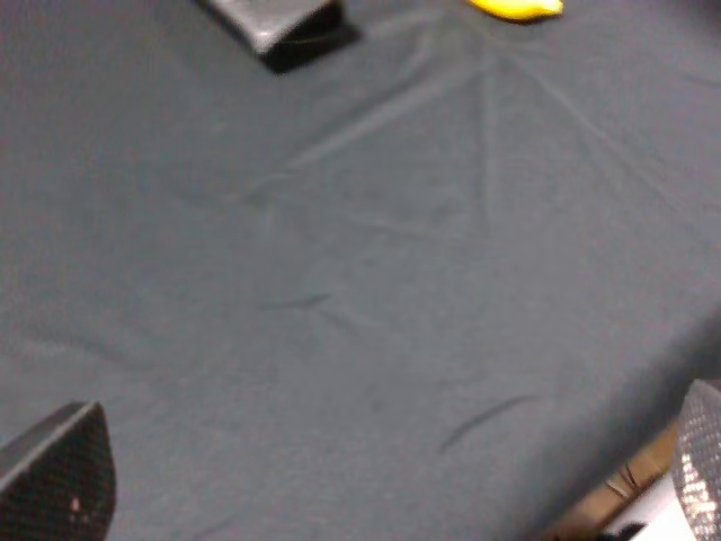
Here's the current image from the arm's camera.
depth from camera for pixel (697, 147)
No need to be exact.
Roughly 46 centimeters.
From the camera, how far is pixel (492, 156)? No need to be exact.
Roughly 45 centimeters.
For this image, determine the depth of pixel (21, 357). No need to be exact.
Roughly 36 centimeters.
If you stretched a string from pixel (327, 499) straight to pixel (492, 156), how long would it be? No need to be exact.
Roughly 24 centimeters.
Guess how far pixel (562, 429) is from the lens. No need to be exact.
Roughly 36 centimeters.
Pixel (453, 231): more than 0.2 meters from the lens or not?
Yep.
